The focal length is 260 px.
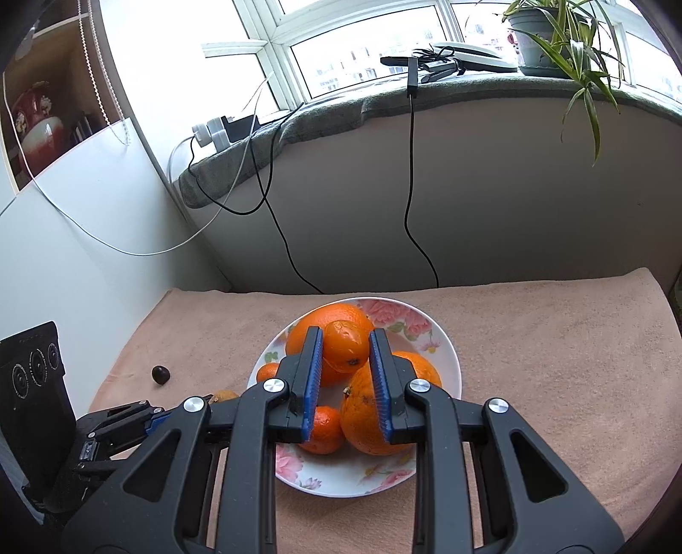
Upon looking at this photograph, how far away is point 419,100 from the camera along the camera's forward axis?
25.6 cm

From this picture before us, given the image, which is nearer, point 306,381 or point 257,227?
point 306,381

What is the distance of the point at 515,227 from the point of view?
1.058ft

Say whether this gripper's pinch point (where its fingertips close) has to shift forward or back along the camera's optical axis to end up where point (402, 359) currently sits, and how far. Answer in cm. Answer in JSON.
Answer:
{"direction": "back", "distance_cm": 3.2}

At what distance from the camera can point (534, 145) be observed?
241 millimetres

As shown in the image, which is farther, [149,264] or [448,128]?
[149,264]

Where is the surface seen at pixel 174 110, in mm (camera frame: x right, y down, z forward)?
(-415, -391, 457)

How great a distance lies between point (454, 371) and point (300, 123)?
344mm

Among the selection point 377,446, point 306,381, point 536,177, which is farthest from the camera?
point 536,177

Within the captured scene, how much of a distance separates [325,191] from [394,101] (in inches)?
6.59

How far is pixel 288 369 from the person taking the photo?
0.299 ft

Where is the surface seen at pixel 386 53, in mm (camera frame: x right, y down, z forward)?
(177, -878, 787)

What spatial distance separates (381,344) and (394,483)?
101mm

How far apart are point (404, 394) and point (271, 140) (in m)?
0.38

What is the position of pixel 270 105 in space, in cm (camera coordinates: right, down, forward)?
(-30.4, -68.8, 91.9)

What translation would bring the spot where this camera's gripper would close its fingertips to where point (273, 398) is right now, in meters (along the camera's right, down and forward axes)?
(-0.023, 0.004, -0.056)

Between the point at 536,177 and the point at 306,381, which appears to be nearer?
the point at 306,381

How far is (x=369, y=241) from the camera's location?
1.360 ft

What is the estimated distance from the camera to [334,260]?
0.46 m

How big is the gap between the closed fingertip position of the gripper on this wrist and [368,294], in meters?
0.18

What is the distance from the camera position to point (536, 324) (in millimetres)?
189

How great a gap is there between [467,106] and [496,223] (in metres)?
0.17

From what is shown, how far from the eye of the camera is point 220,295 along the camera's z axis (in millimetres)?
400

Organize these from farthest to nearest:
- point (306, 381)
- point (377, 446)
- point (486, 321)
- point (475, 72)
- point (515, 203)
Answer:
1. point (475, 72)
2. point (515, 203)
3. point (486, 321)
4. point (377, 446)
5. point (306, 381)

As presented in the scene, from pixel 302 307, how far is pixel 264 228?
212 millimetres

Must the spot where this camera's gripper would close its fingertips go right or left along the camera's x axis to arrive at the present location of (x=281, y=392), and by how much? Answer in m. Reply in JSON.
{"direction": "left", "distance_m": 0.021}

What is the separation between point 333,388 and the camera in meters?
0.21
